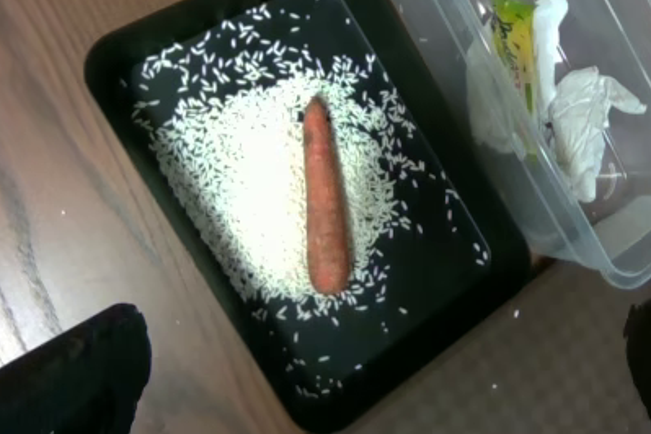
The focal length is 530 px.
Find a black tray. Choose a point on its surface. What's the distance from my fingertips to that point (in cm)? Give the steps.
Where the fingertips would meet: pixel (378, 330), depth ~ 9.5 cm
Black tray: pixel (451, 286), depth ~ 38.6 cm
Ahead = object depth - fingertip depth = 38.6 - 9.5 = 29.1 cm
Right of the fingertips ~ 5.0 cm
Down from the fingertips ~ 7.1 cm
Total distance = sqrt(ahead**2 + right**2 + down**2) = sqrt(29.1**2 + 5.0**2 + 7.1**2) = 30.4 cm
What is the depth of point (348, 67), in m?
0.385
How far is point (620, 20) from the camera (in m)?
0.378
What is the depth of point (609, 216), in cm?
42.0
